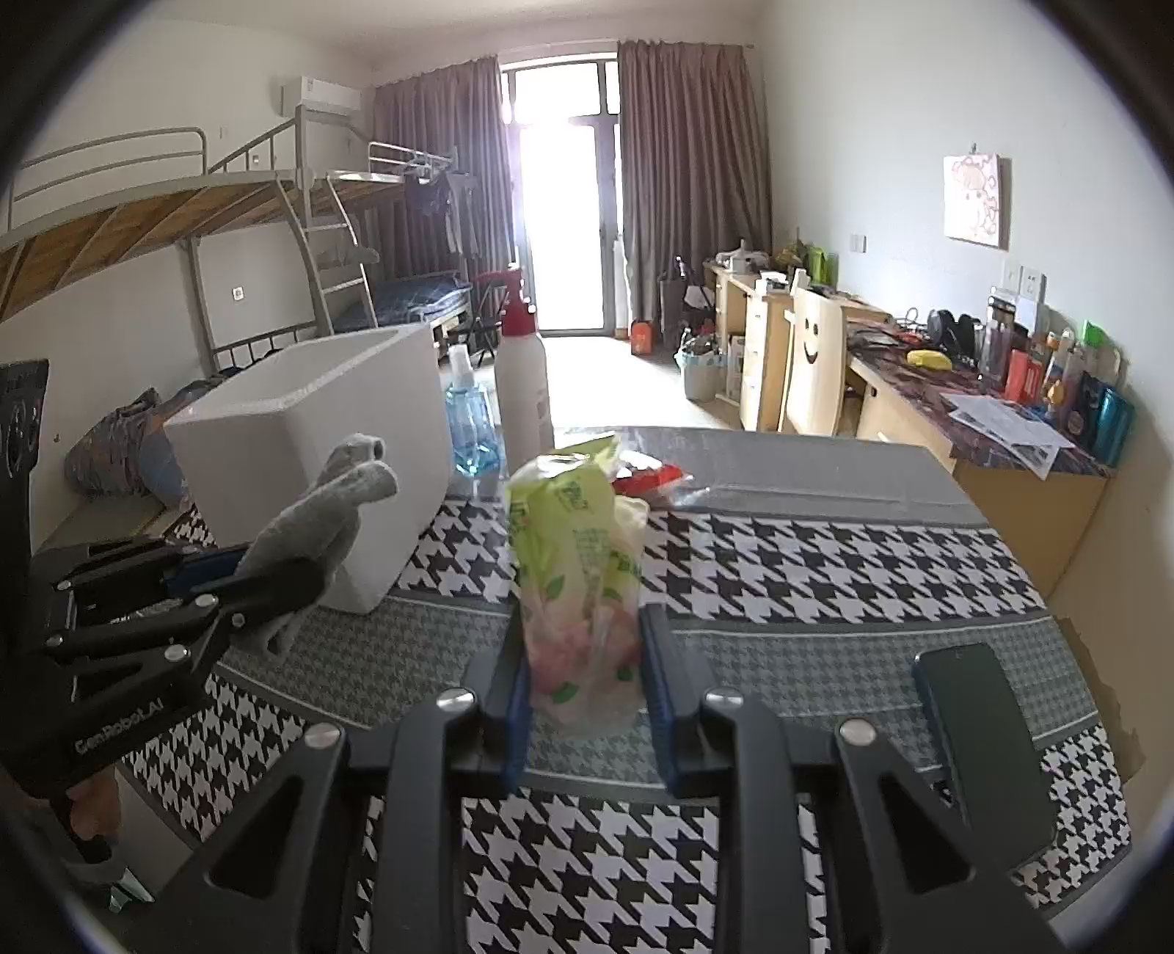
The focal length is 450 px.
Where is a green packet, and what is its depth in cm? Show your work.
Position in the image: (577, 573)
Opposite edges: (519, 595), (642, 576)
Span in pixels = √((642 - 519)² + (595 - 576)²) = 124 px
Physical span ≈ 3.0 cm
Distance = focal length × physical span / span in pixels = 450 × 3.0 / 124 = 10.9 cm
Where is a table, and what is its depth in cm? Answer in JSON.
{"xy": [808, 573], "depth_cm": 30.3}
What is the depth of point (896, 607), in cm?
26.3
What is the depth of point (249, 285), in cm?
202.8
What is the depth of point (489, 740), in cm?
7.2
